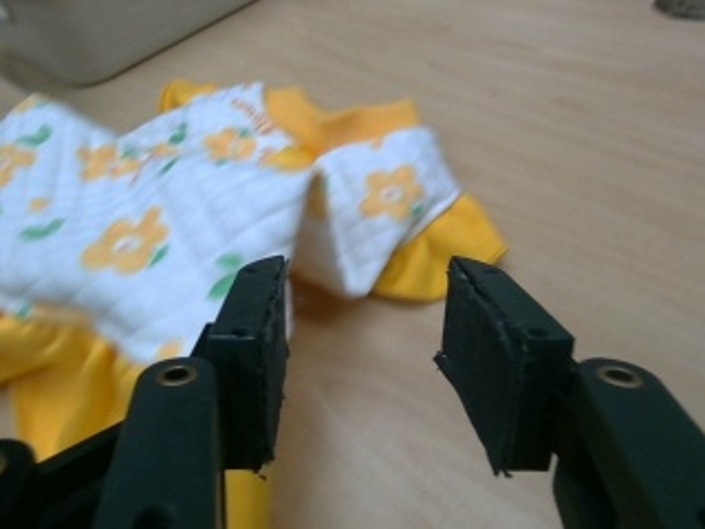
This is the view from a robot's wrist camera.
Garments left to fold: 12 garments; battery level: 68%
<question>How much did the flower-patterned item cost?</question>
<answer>Can't tell from the photo</answer>
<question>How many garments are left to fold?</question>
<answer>12 garments</answer>
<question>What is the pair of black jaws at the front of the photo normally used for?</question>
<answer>Gripping</answer>
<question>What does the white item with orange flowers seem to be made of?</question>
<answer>Quilted fabric</answer>
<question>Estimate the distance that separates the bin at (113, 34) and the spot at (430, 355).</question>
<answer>about 13.5 inches</answer>
